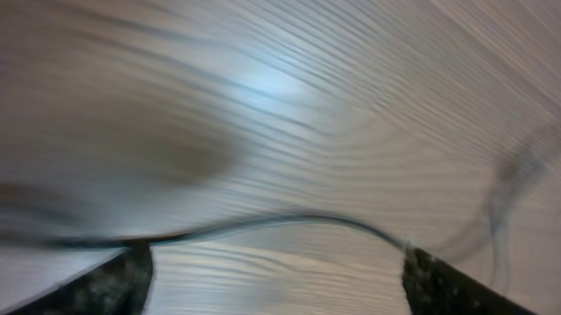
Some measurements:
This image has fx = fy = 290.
nearer of the spot at (202, 167) and the spot at (470, 101) - the spot at (202, 167)
nearer to lens (the spot at (189, 187) / the spot at (456, 176)) - the spot at (189, 187)
viewer distance to the spot at (182, 273) - 0.195 m
viewer distance to the spot at (350, 297) - 0.269 m
distance from the spot at (202, 167) to the spot at (365, 279) - 0.194 m
the spot at (365, 279) observed depth - 0.270 m
